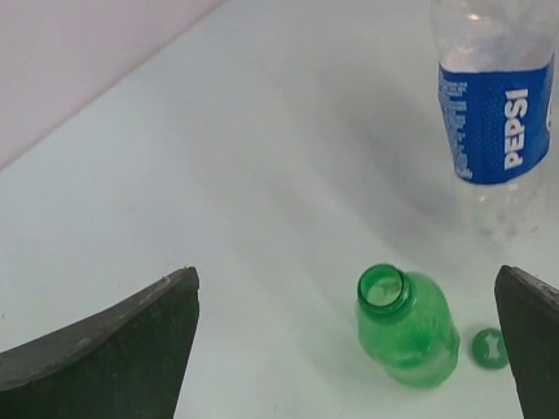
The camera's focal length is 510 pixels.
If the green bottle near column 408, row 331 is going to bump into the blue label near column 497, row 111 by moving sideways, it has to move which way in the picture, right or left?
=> Right.
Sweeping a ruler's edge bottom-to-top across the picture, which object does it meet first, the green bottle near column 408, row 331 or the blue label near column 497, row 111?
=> The green bottle.
